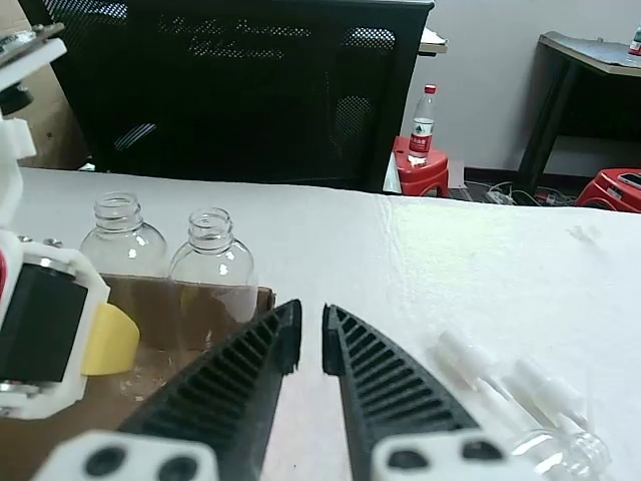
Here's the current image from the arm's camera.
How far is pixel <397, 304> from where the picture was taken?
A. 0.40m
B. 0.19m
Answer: A. 0.40m
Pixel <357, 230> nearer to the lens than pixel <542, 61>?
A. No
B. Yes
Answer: B. Yes
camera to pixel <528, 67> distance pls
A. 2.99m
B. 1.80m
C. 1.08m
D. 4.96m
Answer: B. 1.80m
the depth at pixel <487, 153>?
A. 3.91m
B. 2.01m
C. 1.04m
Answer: B. 2.01m
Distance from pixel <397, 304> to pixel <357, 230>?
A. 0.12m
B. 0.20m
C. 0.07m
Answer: A. 0.12m
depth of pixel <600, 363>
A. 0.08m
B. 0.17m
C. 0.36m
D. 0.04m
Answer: C. 0.36m
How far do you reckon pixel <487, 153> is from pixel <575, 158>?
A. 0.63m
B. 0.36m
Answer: B. 0.36m
